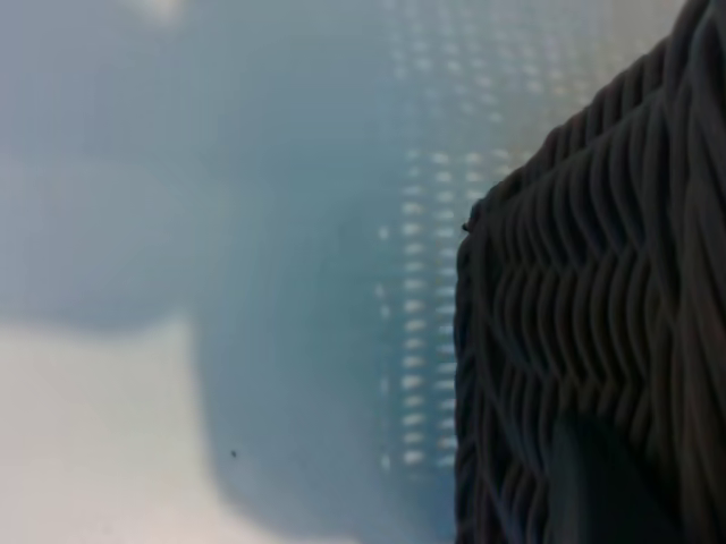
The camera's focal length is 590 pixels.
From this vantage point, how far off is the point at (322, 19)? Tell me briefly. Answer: Estimated at 0.176 metres.
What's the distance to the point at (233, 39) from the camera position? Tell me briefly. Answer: Close to 0.167 metres.
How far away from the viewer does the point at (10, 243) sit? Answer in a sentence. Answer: The depth is 0.150 metres.
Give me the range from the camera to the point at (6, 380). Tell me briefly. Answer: Looks like 0.148 metres.
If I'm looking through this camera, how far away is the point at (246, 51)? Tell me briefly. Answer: 0.168 metres from the camera.
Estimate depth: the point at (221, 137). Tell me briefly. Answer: Depth: 0.167 metres.
